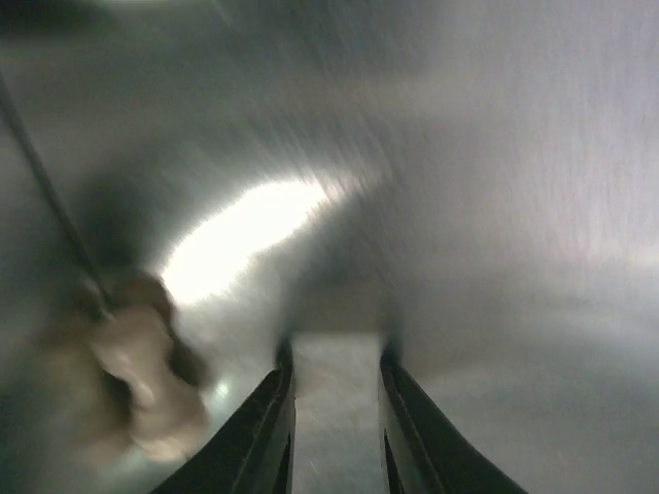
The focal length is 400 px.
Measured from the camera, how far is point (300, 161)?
7.2cm

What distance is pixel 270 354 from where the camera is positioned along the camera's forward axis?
0.097 meters

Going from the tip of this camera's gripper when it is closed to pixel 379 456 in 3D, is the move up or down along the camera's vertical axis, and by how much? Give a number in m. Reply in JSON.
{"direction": "down", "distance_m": 0.027}

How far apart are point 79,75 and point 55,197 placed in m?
0.025

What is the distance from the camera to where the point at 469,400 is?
0.338 feet

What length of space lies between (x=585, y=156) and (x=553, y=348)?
0.046 metres

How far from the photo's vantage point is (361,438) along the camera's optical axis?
0.369ft

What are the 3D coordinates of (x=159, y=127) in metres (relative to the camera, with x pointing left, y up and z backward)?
(0.029, 0.021, -0.070)

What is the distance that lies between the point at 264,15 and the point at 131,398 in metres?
0.084

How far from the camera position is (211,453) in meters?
0.057

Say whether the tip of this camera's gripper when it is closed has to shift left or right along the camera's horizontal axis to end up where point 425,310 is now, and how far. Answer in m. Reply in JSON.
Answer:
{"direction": "right", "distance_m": 0.019}

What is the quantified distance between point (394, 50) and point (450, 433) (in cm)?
6.0

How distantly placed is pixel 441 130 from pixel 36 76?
0.069 metres

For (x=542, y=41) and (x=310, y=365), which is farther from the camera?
(x=310, y=365)

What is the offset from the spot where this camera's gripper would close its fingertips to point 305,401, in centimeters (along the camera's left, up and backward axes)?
(0.8, -0.7, -1.0)

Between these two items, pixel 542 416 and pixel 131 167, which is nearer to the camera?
pixel 131 167

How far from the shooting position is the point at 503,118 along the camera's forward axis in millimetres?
67

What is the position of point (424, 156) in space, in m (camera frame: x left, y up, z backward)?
(-0.018, 0.016, -0.071)

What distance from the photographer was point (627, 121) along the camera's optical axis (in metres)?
0.067

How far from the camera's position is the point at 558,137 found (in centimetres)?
6.8

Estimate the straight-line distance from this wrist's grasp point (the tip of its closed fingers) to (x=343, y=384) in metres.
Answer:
0.006

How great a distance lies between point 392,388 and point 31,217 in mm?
79

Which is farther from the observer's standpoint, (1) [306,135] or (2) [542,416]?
(2) [542,416]

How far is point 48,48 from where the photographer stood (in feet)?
0.212

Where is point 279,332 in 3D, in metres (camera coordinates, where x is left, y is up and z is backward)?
(0.011, -0.020, -0.093)
